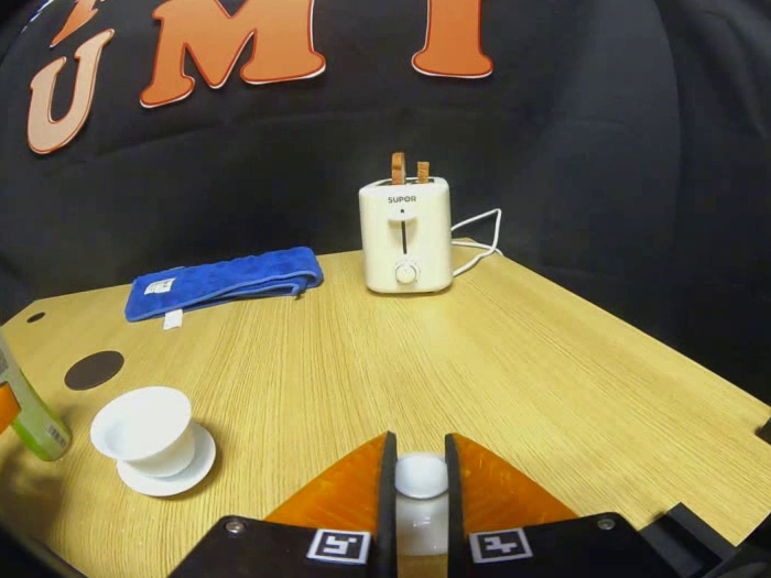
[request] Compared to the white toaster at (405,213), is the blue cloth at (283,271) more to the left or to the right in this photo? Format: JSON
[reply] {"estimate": "left"}
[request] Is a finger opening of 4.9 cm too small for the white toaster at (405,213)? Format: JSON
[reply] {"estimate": true}
